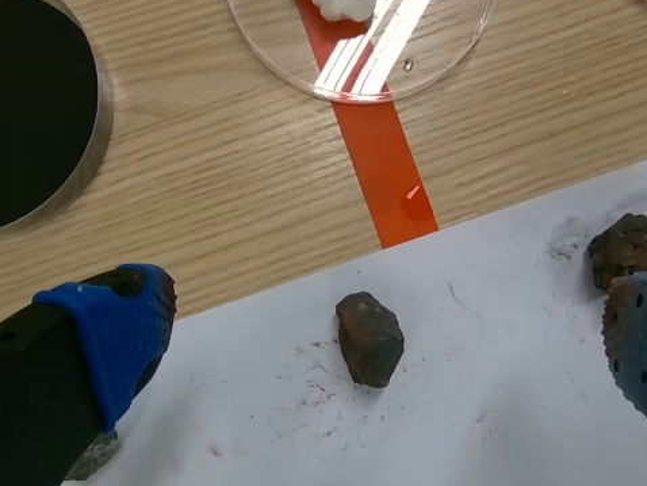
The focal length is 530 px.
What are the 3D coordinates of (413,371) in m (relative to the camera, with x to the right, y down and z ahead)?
(0.029, 0.042, 0.171)

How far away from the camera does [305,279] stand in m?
0.174

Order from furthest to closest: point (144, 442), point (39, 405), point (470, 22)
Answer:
point (470, 22), point (144, 442), point (39, 405)

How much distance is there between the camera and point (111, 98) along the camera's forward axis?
0.181m

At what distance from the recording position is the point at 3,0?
18.2 cm

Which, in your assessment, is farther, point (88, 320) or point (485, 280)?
point (485, 280)

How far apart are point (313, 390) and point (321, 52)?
113mm

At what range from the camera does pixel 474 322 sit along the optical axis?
0.571ft

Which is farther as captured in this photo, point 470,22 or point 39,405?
point 470,22

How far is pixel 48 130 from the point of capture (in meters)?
0.176

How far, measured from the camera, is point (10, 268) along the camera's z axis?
0.567ft

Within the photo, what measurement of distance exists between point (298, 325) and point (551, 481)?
3.86 inches

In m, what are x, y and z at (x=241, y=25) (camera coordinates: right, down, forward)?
(-0.028, -0.073, 0.185)

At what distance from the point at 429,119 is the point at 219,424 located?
0.402 ft

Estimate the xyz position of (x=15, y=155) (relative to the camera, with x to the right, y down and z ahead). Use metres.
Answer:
(-0.100, -0.028, 0.175)

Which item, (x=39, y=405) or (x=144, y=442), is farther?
(x=144, y=442)

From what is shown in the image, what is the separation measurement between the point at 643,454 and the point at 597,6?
155mm

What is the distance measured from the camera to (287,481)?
0.166 m

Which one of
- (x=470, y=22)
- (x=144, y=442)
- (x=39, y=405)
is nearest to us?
(x=39, y=405)

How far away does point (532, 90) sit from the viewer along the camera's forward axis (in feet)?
0.610

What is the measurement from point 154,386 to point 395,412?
7.8cm

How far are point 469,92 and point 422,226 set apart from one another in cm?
4.9

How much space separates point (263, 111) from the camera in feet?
0.598
